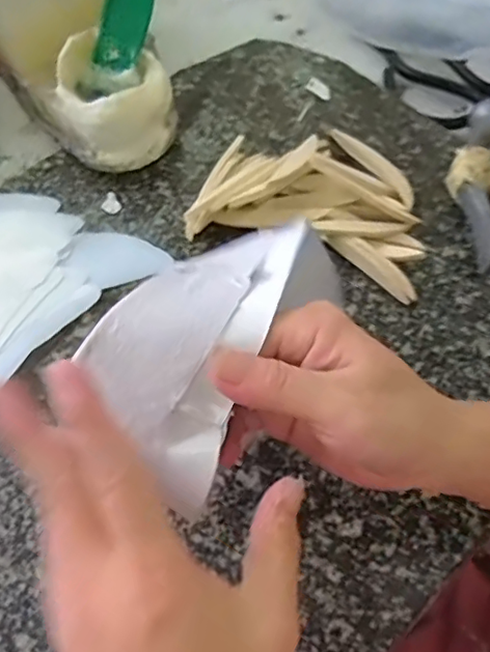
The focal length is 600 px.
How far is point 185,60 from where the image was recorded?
53.7 centimetres

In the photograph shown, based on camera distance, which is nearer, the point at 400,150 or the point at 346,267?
the point at 346,267

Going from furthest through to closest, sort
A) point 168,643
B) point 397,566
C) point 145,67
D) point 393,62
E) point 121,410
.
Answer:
point 393,62
point 145,67
point 397,566
point 121,410
point 168,643

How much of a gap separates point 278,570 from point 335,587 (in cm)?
12.7

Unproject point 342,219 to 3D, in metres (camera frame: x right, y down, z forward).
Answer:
(0.064, -0.070, 0.406)

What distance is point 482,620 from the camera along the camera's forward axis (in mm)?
412

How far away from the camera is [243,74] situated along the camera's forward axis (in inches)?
19.24

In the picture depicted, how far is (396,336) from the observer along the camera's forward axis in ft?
1.266

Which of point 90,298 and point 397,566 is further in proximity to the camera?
point 90,298

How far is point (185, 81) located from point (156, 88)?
8.8 centimetres

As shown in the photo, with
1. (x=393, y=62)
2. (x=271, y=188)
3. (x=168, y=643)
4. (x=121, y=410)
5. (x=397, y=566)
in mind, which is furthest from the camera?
(x=393, y=62)

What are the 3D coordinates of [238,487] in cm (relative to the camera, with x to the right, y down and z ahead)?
(-0.4, 9.2, 33.7)

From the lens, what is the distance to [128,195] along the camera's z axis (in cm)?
42.8

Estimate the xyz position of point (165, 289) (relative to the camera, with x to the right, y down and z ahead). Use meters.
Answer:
(-0.032, -0.014, 0.234)

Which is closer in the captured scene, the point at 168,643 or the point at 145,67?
the point at 168,643

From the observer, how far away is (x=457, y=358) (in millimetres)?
381

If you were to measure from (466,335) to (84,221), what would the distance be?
266 mm

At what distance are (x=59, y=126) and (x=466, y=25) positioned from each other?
30.3 cm

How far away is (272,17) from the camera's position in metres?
0.556

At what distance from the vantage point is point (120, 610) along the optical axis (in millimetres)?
174

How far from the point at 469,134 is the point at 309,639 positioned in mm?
372

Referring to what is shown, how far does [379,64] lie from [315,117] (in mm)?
99

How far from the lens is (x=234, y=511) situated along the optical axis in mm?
331
